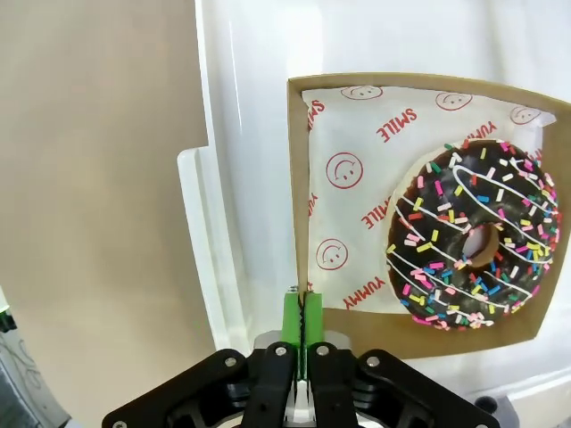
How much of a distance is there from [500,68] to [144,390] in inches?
13.25

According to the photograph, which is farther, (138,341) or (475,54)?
(138,341)

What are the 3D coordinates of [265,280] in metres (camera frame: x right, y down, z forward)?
(-0.011, 0.032, 0.170)

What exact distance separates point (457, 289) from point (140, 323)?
0.201 meters

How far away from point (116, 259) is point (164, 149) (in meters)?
0.083

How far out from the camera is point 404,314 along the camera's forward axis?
0.166m

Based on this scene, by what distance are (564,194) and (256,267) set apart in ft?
0.542

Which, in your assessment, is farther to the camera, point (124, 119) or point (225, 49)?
point (124, 119)

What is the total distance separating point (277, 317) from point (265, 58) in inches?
5.36

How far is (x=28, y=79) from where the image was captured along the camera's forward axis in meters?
0.166

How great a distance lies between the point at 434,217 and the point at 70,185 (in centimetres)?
21.5

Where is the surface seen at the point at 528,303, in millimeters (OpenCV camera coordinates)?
(136, 46, 142)

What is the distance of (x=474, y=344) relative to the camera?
0.472 feet

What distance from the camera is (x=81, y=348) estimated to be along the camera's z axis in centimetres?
22.8

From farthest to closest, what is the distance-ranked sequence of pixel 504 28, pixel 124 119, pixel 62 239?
pixel 62 239 → pixel 124 119 → pixel 504 28

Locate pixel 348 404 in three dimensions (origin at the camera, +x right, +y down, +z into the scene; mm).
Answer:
(16, 47, 73)

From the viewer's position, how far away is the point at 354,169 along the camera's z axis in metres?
0.151

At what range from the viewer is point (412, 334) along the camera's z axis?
0.495 ft

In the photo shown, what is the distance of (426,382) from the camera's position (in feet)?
0.266

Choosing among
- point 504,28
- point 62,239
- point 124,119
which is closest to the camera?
point 504,28

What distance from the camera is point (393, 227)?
13.6 cm

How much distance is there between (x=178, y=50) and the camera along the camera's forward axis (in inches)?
6.01

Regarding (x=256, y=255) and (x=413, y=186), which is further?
(x=256, y=255)
